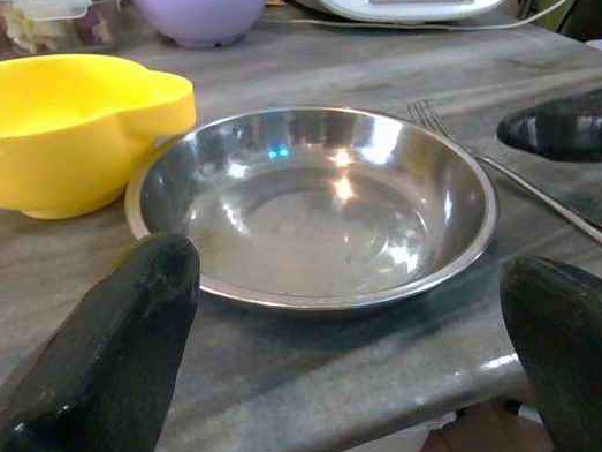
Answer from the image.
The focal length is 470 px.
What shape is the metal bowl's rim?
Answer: The metal bowl's rim is round.
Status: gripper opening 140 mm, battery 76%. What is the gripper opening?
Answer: The gripper opening is 140 mm.
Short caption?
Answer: Shiny metal bowl on a countertop
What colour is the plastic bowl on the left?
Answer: Yellow
Please tell me whether the steel bowl near (314,206) or the point at (154,396) is farther from the camera. Reply in plain English.
Answer: The steel bowl near (314,206) is deeper.
